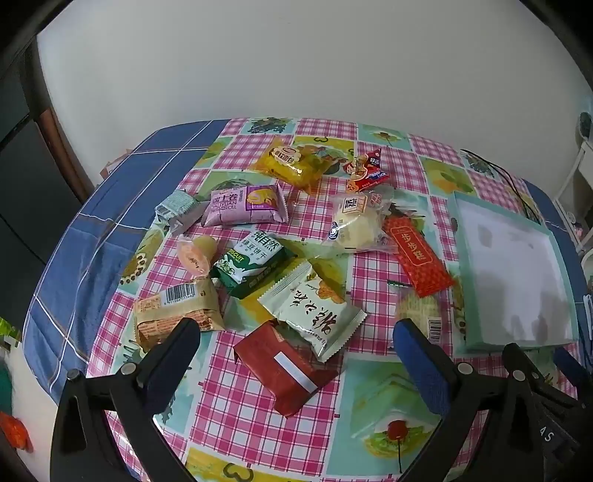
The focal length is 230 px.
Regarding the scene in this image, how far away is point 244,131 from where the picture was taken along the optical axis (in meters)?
0.437

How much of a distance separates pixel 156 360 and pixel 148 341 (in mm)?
156

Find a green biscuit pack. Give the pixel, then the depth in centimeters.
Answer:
(252, 263), 22.5 centimeters

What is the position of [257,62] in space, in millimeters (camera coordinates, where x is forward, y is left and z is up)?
(383, 88, 446)

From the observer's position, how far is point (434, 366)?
66 millimetres

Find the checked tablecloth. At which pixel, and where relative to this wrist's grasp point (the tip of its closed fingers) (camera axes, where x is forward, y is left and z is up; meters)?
[237,419], offset (0.029, 0.051, -0.112)

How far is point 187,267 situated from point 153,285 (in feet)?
0.183

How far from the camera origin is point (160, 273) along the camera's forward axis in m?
0.252

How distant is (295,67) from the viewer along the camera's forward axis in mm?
380

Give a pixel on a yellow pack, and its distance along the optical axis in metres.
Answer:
(293, 163), 0.292 metres

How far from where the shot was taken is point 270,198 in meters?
0.270

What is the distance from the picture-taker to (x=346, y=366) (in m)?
0.189

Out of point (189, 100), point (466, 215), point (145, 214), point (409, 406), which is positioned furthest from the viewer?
point (189, 100)

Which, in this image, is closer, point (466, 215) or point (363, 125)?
point (466, 215)

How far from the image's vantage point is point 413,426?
143 mm

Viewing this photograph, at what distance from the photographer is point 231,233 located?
0.926 ft

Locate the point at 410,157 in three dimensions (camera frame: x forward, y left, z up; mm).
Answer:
(369, -221, 186)

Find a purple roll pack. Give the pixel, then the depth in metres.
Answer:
(245, 206), 0.262 metres

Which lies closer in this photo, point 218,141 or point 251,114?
point 218,141

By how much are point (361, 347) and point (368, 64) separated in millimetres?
519

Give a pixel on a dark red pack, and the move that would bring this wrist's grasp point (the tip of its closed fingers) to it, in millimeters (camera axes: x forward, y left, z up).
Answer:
(285, 367), offset (37, 7, -56)

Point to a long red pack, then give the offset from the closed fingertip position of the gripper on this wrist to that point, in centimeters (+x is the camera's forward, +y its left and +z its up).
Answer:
[417,256], offset (10.1, -13.8, 3.3)

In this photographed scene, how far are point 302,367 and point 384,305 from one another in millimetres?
111
